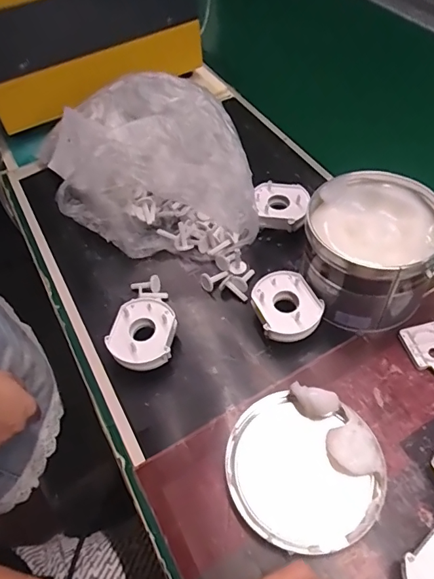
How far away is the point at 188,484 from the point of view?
392 mm

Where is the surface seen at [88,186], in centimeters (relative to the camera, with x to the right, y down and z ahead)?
(-14.2, -11.4, 51.2)

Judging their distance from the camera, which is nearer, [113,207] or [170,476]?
[170,476]

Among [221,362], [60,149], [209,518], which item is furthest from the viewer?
[60,149]

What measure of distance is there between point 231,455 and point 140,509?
0.09 meters

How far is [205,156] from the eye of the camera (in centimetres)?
55.6

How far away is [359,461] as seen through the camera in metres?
0.39

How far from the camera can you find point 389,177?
46.6 centimetres

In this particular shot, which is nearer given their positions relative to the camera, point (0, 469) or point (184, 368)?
point (184, 368)

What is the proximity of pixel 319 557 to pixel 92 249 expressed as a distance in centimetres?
40.3

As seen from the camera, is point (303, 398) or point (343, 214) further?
point (343, 214)

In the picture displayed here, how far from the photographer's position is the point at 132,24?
0.78 m

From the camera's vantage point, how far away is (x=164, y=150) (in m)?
0.53

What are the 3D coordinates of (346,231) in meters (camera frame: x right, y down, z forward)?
(0.130, -0.058, 0.465)

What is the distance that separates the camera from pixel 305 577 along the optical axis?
308mm

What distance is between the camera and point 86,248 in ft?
1.86

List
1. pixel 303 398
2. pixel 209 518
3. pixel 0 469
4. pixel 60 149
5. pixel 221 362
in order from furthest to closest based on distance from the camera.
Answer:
pixel 60 149
pixel 0 469
pixel 221 362
pixel 303 398
pixel 209 518

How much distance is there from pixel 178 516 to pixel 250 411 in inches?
4.16

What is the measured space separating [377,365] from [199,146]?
0.31 metres

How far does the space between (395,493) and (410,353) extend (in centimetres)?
13.4

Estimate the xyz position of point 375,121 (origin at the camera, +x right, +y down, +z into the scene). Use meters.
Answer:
(0.388, -0.410, 1.131)

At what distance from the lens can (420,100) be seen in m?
1.08

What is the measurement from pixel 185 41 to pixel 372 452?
655 mm
